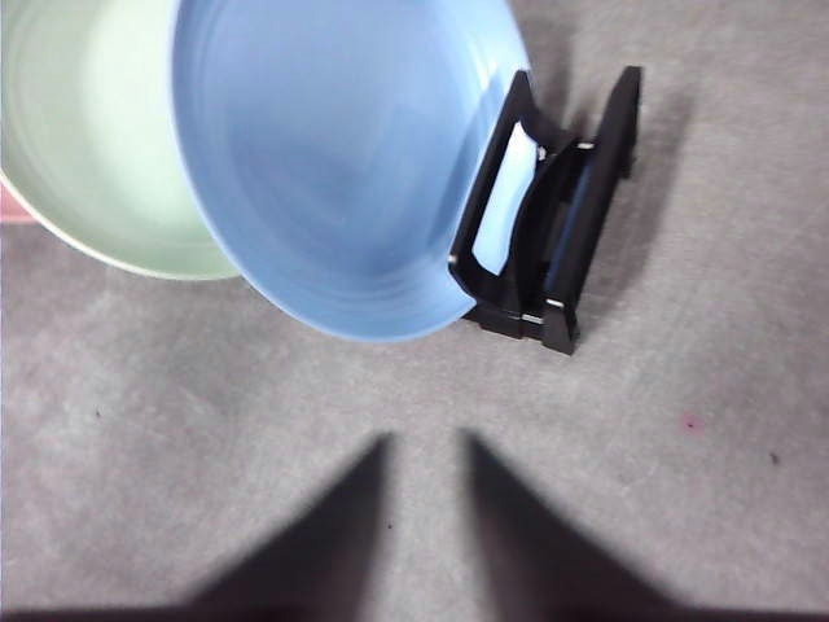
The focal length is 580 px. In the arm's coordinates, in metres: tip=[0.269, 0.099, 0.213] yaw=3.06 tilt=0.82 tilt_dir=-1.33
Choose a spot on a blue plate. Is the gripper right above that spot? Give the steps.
Blue plate: at (338, 156)
Spot straight below the gripper: (543, 509)
Error right in the picture ≈ -0.073 m
Error up in the picture ≈ 0.155 m
Picture right, in the arm's axes = (cos(yaw), sin(yaw)) = (cos(3.06), sin(3.06)) = (-0.997, 0.082)
Picture up, in the arm's axes = (-sin(yaw), cos(yaw)) = (-0.082, -0.997)
Move = error right · picture right + error up · picture up = -0.073 · (-0.997, 0.082) + 0.155 · (-0.082, -0.997) = (0.060, -0.161) m
Goal = tip + move = (0.269, 0.099) + (0.060, -0.161) = (0.329, -0.062) m
Length of the move = √(0.060² + (-0.161)²) = 0.172 m
Lined up (within 0.02 m)? 0.172 ≥ 0.02, so no
